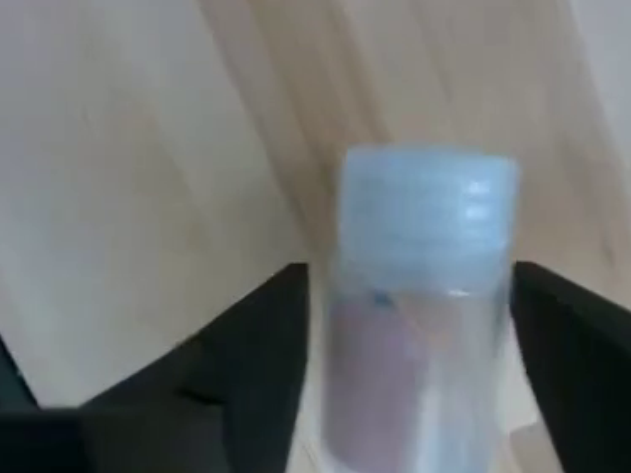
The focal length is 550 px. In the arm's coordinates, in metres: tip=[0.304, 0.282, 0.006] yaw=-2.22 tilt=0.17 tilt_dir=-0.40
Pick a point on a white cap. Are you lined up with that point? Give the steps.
White cap: pixel (429, 196)
Going straight down, the gripper lands at: (423, 290)
Gap right in the image: about 0.000 m
Gap up in the image: about 0.020 m
Image right, in the arm's axes = (cos(yaw), sin(yaw)) = (cos(-2.22), sin(-2.22)) = (-0.605, -0.797)
Image up, in the arm's axes = (-sin(yaw), cos(yaw)) = (0.797, -0.605)
Move = gap right * image right + gap up * image up = 0.000 * (-0.605, -0.797) + 0.020 * (0.797, -0.605) = (0.016, -0.012) m
Target = tip + move = (0.304, 0.282) + (0.016, -0.012) = (0.320, 0.270) m
Length of the move = sqrt(0.016^2 + (-0.012)^2) = 0.02000 m
Lined up (within 0.02 m)? 0.02000 >= 0.02, so no
